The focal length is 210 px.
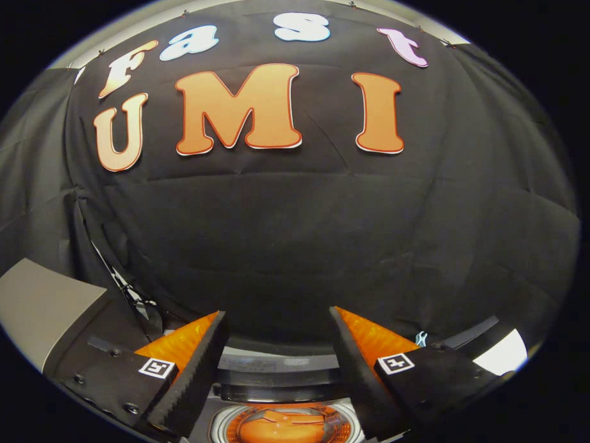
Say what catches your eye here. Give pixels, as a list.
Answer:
- washing machine [284, 429]

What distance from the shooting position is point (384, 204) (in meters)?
0.590

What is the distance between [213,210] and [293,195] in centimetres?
24.7

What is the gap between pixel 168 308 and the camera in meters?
0.837

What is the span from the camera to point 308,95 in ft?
1.561

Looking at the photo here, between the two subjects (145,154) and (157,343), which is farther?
(145,154)

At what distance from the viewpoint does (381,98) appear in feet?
1.556

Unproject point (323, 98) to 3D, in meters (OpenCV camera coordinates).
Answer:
(0.088, -0.399, 0.480)

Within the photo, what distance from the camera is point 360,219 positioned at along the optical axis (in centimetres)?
60.7

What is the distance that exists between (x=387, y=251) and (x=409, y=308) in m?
0.422

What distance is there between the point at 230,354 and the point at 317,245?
2.999ft

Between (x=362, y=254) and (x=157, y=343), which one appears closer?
(x=157, y=343)

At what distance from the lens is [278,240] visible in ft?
2.066

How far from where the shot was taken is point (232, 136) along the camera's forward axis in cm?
50.9

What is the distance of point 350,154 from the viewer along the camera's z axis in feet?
1.773

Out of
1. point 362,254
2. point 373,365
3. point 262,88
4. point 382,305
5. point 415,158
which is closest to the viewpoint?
point 373,365

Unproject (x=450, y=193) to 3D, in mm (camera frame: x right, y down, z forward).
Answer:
(560, -119, 575)

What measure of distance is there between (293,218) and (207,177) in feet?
0.938
